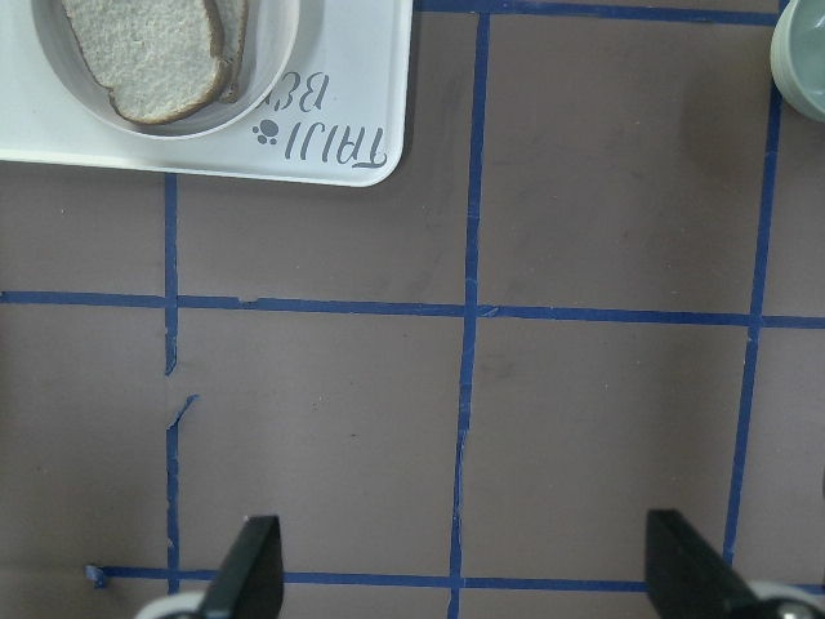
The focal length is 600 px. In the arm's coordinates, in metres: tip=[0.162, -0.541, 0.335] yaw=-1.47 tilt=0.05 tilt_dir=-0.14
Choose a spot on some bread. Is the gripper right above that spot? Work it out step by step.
Bread: at (150, 50)
Going straight down, the gripper lands at: (426, 355)
Offset right in the picture ≈ -0.194 m
Offset up in the picture ≈ 0.235 m
Picture right, in the arm's axes = (cos(yaw), sin(yaw)) = (cos(-1.47), sin(-1.47)) = (0.101, -0.995)
Picture up, in the arm's axes = (-sin(yaw), cos(yaw)) = (0.995, 0.101)
Move = offset right * picture right + offset up * picture up = -0.194 * (0.101, -0.995) + 0.235 * (0.995, 0.101) = (0.214, 0.217) m
New position = tip + move = (0.162, -0.541) + (0.214, 0.217) = (0.376, -0.324) m
Distance to move = sqrt(0.214^2 + 0.217^2) = 0.305 m
Lined up (within 0.02 m)? 0.305 >= 0.02, so no
